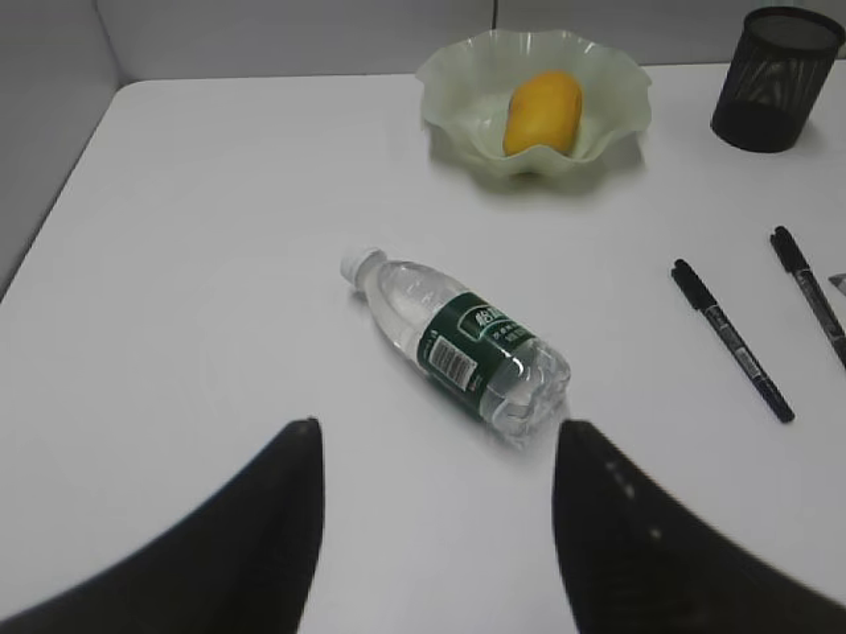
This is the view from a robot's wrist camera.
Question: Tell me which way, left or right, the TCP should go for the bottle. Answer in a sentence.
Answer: The bottle is positioned to the gripper's right.

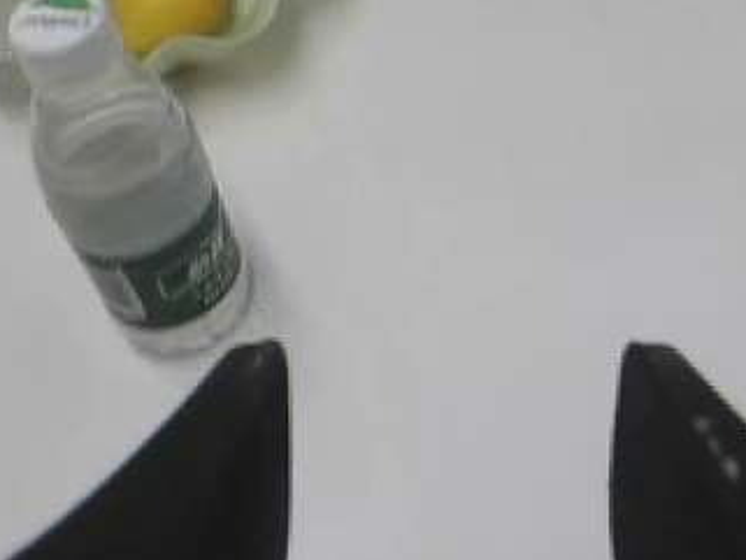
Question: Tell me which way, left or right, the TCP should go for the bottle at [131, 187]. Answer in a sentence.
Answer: The bottle at [131, 187] is positioned to the gripper's left.

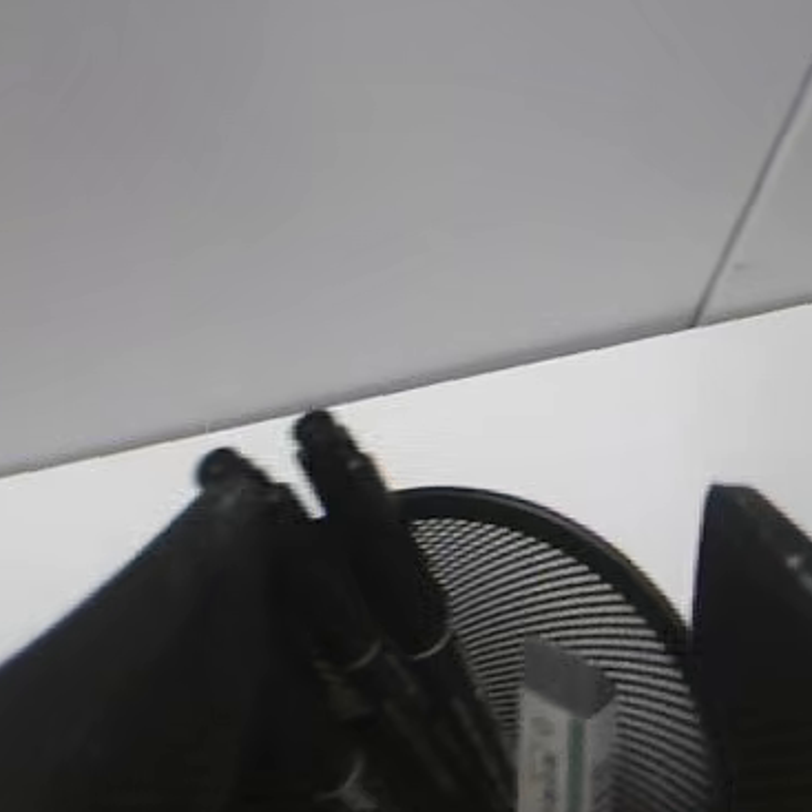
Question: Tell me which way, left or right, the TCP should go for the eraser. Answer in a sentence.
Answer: The eraser is positioned to the gripper's right.

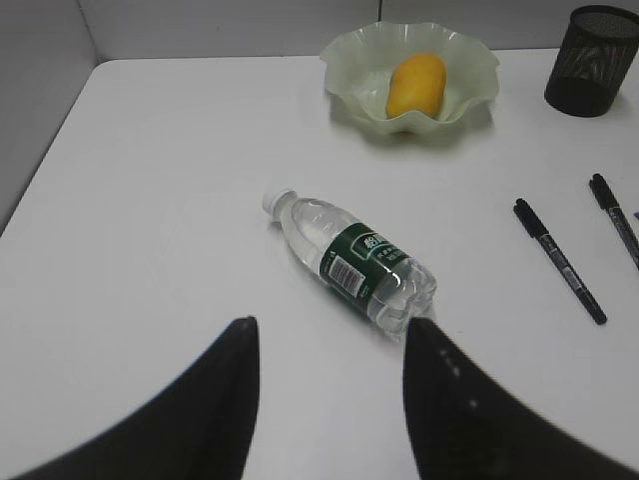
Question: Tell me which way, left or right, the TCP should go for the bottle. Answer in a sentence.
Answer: The bottle is positioned to the gripper's right.

